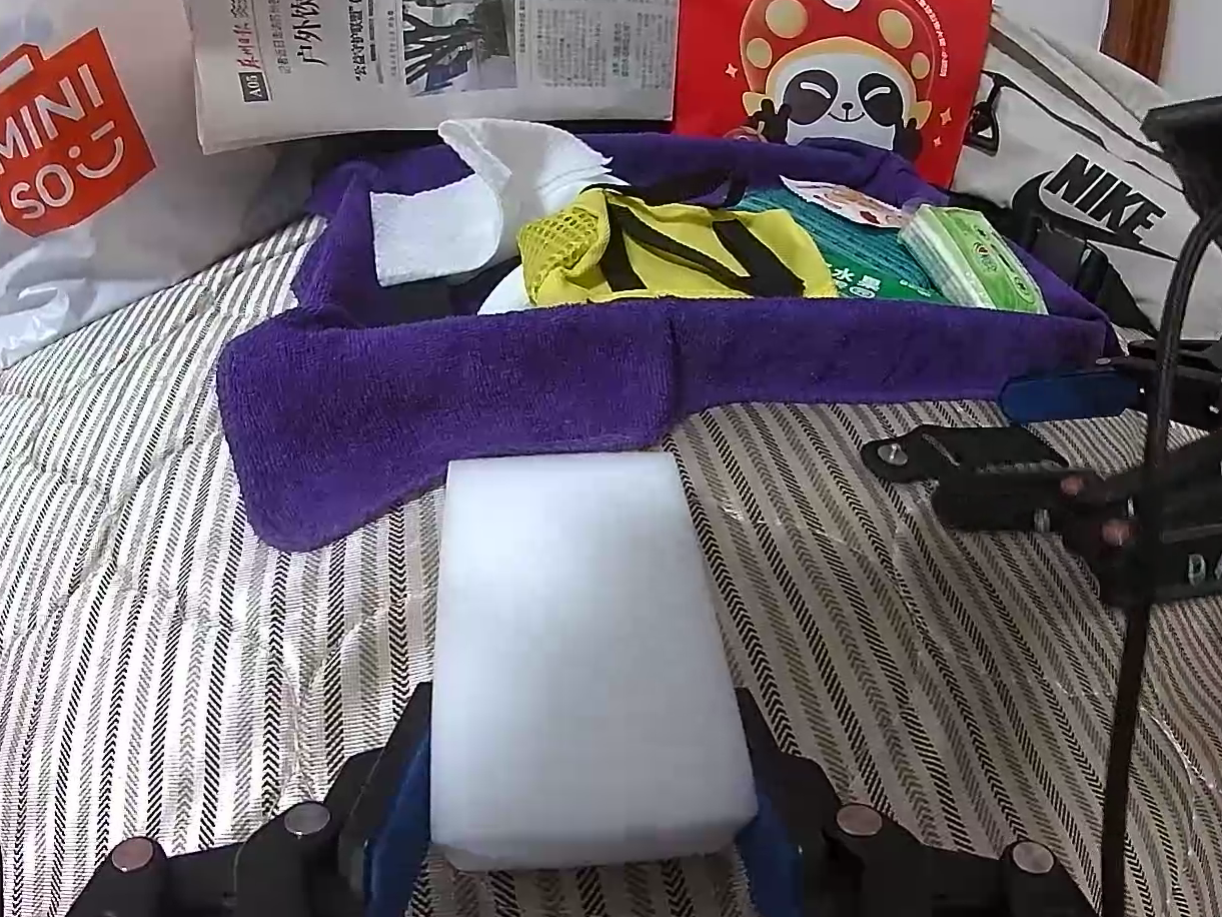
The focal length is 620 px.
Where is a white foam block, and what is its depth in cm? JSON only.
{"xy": [586, 725], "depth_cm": 9.3}
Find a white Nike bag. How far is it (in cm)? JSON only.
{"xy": [1026, 146], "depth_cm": 28.1}
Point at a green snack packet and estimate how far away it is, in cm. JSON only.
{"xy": [976, 268], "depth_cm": 20.6}
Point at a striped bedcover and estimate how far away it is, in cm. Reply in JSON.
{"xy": [175, 680], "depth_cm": 12.4}
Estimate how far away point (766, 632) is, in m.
0.138
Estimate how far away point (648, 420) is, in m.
0.169
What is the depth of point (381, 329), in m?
0.147
